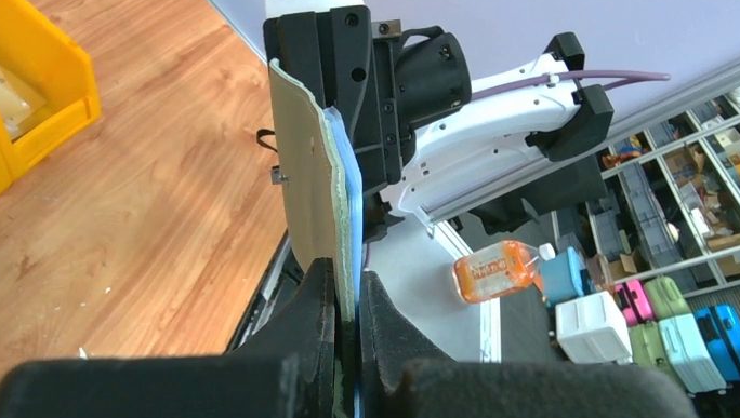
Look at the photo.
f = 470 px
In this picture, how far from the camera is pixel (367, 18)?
25.1 cm.
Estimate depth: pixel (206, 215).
55.9 cm.
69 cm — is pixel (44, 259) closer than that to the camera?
Yes.
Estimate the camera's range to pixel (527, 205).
240.7 cm.
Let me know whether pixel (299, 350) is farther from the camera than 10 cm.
No.
